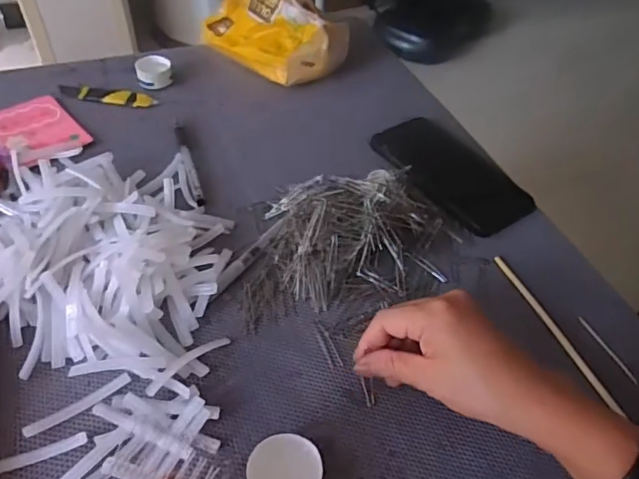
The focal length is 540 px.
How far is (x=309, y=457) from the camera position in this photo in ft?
1.02

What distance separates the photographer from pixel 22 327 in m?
0.38

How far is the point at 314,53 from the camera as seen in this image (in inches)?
24.13

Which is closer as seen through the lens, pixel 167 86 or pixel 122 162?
pixel 122 162

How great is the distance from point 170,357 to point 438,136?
36.6 cm

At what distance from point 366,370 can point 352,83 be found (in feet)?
1.30

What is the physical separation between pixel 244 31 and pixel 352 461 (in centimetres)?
51.4

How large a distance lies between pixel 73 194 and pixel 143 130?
12.3 centimetres

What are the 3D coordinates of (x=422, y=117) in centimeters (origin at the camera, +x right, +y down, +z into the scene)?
(11.3, -13.3, 58.8)

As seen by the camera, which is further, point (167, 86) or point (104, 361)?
point (167, 86)

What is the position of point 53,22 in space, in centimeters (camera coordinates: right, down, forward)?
(-83.5, -68.0, 175.7)

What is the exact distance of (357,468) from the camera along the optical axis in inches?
12.99

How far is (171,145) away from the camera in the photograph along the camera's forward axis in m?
0.54

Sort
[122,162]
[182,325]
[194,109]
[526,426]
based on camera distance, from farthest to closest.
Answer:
1. [194,109]
2. [122,162]
3. [182,325]
4. [526,426]

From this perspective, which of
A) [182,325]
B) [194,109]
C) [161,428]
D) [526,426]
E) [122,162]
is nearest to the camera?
[526,426]

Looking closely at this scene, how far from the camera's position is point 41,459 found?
1.061 feet

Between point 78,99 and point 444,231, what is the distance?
408 millimetres

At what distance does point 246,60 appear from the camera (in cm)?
63.6

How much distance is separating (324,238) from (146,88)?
32.4 centimetres

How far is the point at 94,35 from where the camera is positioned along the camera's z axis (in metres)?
1.81

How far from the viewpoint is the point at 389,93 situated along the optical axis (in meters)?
0.62

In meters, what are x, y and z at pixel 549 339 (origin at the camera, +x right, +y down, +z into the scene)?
(0.180, 0.079, 0.408)
